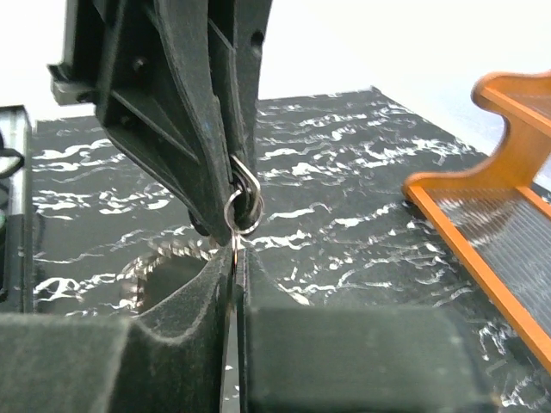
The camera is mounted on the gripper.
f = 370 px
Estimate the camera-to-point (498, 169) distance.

51.5 centimetres

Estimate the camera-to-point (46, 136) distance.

54.1 centimetres

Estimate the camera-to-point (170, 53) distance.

12.5 centimetres

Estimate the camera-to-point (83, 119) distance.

59.8 centimetres

